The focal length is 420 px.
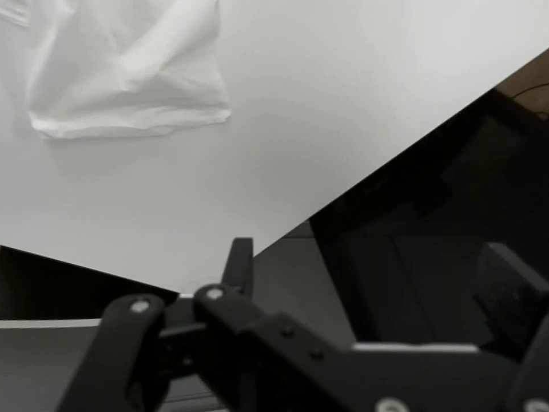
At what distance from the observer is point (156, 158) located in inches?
21.26

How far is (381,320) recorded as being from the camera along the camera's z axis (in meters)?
0.79

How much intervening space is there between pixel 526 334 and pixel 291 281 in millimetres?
1424

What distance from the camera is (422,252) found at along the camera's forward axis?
73.9 centimetres

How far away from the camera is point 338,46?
468 millimetres

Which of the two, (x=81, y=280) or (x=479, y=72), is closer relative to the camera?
(x=479, y=72)

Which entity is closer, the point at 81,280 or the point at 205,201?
the point at 205,201

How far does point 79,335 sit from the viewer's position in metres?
1.18

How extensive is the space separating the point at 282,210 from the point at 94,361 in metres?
0.59

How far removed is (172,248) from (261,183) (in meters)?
0.19

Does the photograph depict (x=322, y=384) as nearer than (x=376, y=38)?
Yes

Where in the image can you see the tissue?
[132,80]

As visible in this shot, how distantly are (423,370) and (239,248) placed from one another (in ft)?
0.24

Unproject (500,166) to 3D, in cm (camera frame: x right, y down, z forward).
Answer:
(34.6, -6.0, 63.2)

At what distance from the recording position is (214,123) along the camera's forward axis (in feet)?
1.69

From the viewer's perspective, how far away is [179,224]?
0.65 metres

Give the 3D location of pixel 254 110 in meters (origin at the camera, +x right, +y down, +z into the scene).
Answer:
(-0.024, -0.117, 0.512)

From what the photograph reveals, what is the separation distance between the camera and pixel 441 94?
551mm
